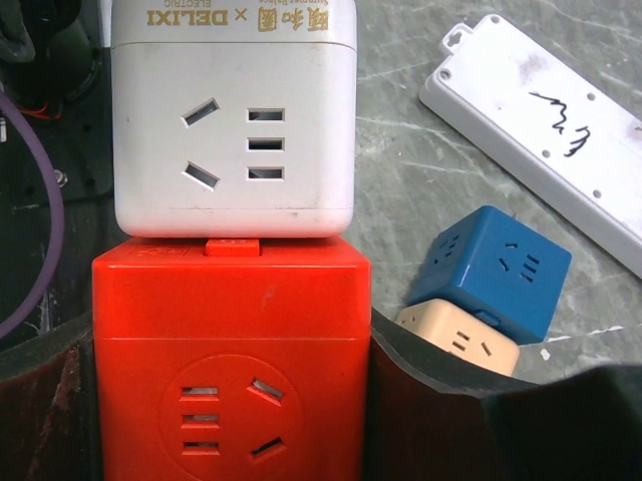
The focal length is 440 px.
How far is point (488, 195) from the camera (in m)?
0.318
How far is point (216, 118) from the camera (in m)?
0.095
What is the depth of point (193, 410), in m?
0.092
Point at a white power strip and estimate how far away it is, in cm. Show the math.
Location: (567, 140)
Edge pixels: (539, 195), (613, 102)
Apparent size = √((613 − 539)² + (195 − 102)²) = 119 px
True size ≈ 8.2 cm
Distance from the camera = focal length × true size ÷ apparent size = 440 × 8.2 ÷ 119 = 30.3 cm
